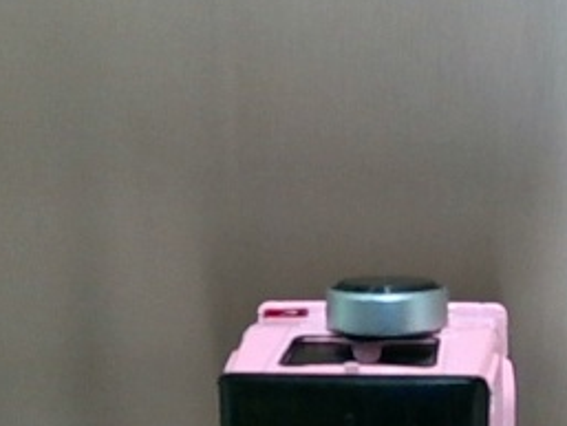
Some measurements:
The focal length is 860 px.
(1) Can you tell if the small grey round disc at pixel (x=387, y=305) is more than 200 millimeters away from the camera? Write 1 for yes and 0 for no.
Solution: 0
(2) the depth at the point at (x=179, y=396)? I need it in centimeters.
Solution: 18.4
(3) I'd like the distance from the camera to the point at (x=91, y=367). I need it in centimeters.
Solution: 18.9
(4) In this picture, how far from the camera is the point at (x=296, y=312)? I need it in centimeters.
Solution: 16.1
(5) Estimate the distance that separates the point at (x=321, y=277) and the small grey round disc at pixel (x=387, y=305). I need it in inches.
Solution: 1.4
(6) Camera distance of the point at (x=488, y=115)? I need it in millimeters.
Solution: 165
